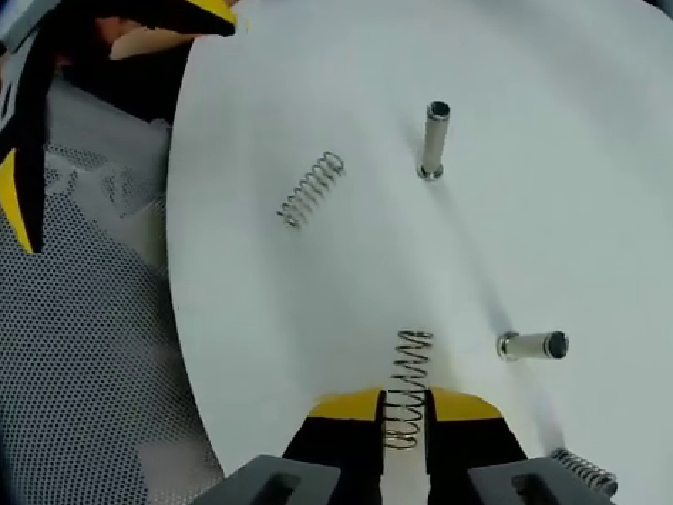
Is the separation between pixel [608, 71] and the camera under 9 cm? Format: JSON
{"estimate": false}
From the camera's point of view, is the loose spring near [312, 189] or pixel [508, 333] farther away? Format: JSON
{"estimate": "loose spring near [312, 189]"}
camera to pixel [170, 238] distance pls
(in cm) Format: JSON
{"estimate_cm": 21.3}
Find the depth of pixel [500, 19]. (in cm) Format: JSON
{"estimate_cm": 23.6}
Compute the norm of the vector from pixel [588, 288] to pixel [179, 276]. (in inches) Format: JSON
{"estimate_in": 11.0}
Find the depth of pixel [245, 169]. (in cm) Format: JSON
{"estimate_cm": 21.4}
